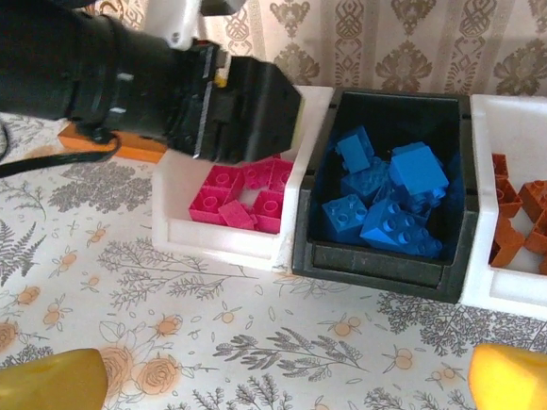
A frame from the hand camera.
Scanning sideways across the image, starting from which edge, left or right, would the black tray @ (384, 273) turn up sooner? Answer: right
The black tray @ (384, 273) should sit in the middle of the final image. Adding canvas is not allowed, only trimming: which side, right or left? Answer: left
